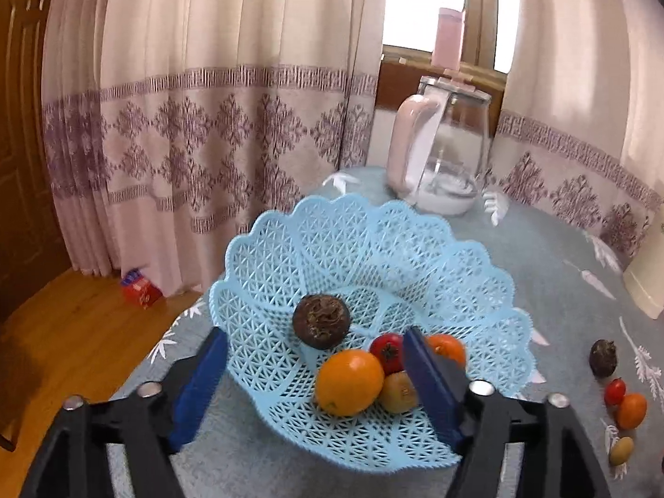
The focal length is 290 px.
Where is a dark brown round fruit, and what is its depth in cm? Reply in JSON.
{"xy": [322, 317], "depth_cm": 18.8}
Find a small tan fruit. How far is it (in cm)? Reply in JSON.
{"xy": [397, 397], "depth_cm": 15.1}
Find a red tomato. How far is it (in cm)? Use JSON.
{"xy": [387, 346], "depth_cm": 17.1}
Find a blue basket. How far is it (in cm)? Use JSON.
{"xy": [397, 266], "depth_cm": 25.3}
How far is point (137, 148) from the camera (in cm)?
86.0
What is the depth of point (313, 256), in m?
0.24
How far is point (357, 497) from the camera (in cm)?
11.5
